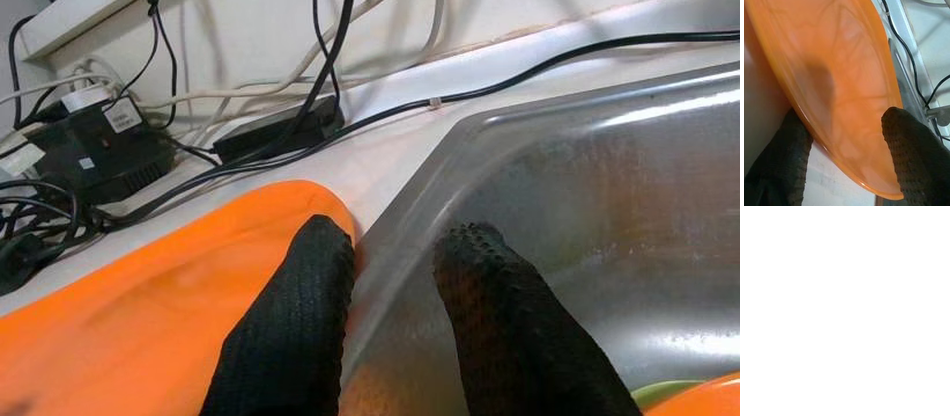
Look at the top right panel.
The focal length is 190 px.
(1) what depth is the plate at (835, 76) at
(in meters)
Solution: 0.153 metres
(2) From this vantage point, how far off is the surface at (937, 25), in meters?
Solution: 0.432 metres
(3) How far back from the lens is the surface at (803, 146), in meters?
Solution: 0.069 metres
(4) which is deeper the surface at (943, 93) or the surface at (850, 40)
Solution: The surface at (943, 93)
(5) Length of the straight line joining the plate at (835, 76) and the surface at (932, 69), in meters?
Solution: 0.421 metres
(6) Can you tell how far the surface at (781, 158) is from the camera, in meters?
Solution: 0.060 metres
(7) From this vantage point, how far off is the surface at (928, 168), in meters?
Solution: 0.062 metres
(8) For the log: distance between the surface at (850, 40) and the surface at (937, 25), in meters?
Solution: 0.310 metres
